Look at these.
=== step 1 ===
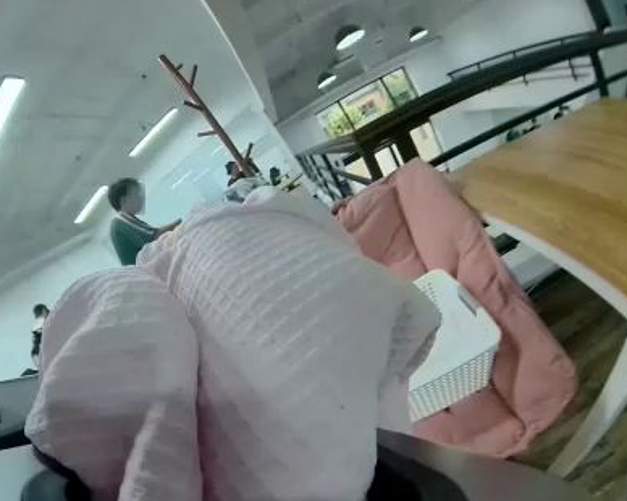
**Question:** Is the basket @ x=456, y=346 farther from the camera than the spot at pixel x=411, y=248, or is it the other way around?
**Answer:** spot at pixel x=411, y=248

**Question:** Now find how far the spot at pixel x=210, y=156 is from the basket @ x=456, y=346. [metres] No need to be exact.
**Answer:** 4.7

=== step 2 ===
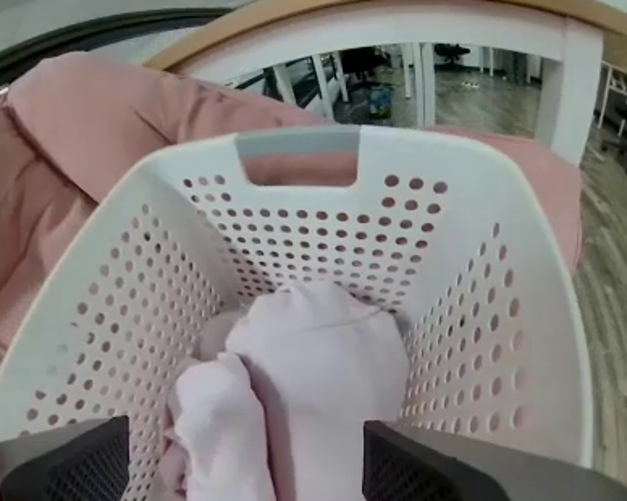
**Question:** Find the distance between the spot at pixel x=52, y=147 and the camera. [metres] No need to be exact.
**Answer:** 0.2

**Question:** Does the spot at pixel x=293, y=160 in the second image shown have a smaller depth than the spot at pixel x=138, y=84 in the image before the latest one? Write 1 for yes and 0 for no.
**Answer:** 1

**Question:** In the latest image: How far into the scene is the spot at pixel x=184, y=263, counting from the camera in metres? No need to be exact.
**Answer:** 0.2

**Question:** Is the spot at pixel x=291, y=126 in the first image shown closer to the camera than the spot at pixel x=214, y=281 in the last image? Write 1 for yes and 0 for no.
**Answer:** 0

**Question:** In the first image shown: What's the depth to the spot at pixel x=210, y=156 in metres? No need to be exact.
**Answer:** 4.2

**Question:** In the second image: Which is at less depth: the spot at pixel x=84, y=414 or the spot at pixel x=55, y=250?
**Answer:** spot at pixel x=84, y=414

